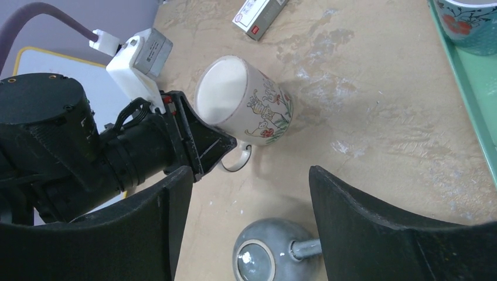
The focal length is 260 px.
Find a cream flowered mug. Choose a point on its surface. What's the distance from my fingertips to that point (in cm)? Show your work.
Where the fingertips would meet: at (250, 170), depth: about 15.0 cm
Cream flowered mug: at (242, 103), depth: about 30.6 cm
Forward = object depth - fingertip depth = 30.6 - 15.0 = 15.6 cm
Right of the fingertips: about -1.1 cm
Down from the fingertips: about -6.4 cm
Total distance = sqrt(forward^2 + right^2 + down^2) = sqrt(15.6^2 + (-1.1)^2 + (-6.4)^2) = 16.9 cm
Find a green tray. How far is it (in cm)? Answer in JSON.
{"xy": [473, 67], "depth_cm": 26.0}
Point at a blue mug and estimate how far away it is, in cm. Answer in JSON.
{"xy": [466, 16], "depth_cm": 19.6}
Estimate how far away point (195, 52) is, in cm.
57.5
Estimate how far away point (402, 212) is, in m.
0.080
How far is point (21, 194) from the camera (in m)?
0.185
